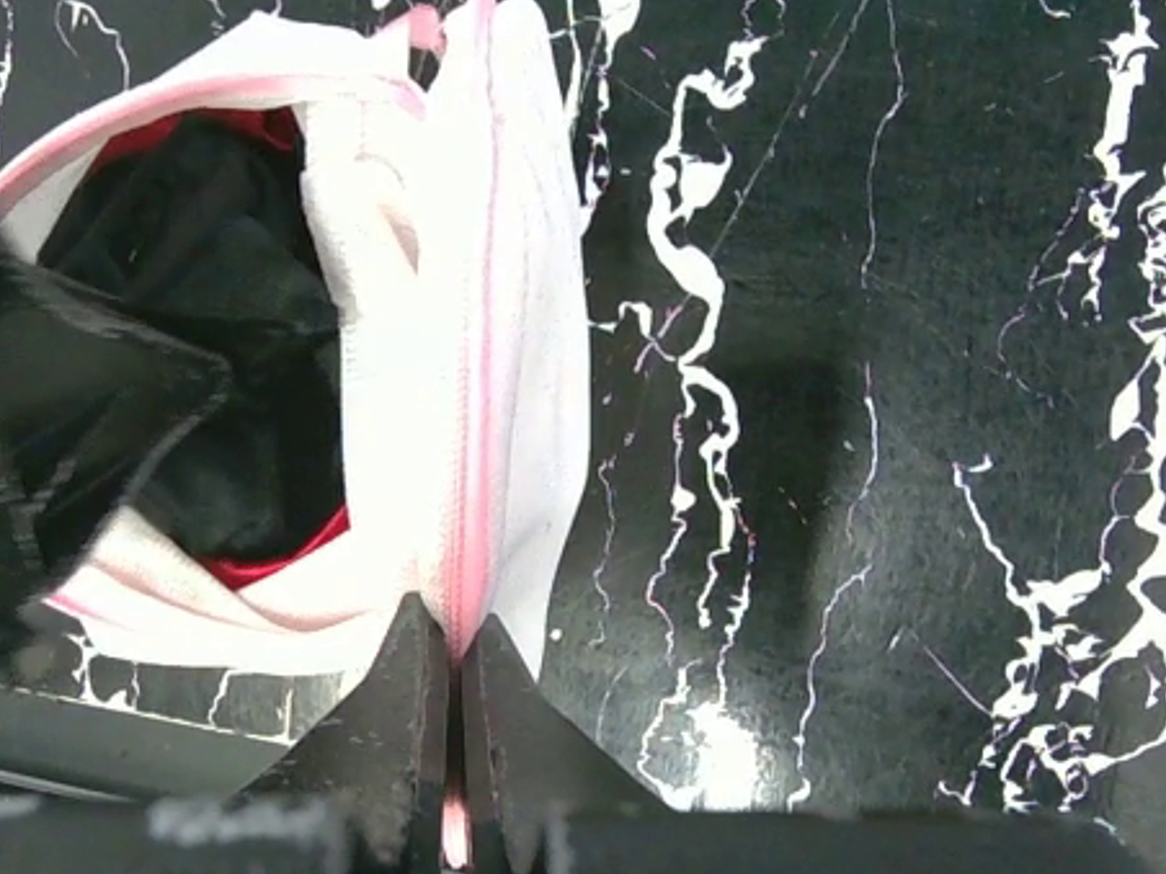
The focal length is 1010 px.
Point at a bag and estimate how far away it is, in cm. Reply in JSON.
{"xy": [439, 189], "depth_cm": 12.8}
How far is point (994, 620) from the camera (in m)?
0.295
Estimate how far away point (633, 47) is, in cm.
31.4
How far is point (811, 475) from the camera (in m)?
0.307
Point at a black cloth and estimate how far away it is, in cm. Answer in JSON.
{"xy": [187, 228], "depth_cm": 24.0}
